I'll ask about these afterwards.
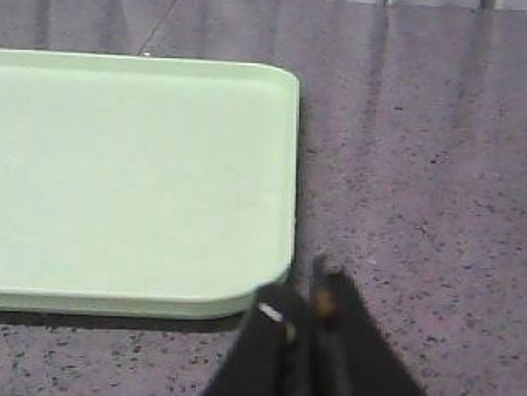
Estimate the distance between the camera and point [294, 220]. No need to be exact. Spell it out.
three hundred fifty-nine millimetres
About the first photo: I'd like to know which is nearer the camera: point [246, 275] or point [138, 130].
point [246, 275]
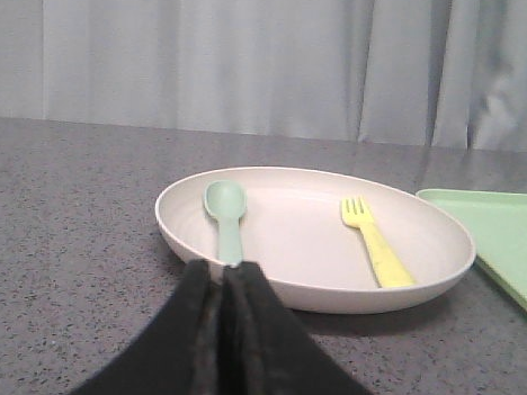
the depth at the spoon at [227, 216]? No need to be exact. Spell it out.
four hundred twenty-nine millimetres
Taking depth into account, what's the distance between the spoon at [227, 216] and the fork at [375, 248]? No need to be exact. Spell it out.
one hundred thirteen millimetres
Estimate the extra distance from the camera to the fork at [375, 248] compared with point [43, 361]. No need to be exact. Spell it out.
one hundred forty millimetres
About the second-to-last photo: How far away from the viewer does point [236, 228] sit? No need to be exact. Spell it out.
three hundred forty-six millimetres
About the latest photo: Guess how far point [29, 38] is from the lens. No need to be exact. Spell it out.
six hundred ninety-eight millimetres
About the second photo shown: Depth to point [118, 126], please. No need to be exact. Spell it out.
seven hundred forty-nine millimetres
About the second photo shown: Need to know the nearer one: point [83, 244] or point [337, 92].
point [83, 244]
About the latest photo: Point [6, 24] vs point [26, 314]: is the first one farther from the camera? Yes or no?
yes
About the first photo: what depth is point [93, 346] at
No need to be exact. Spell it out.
two hundred seventy-eight millimetres
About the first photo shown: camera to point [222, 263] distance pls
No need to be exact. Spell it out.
three hundred twenty millimetres
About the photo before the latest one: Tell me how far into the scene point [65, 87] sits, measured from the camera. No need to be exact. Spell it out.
four hundred eighty-nine millimetres
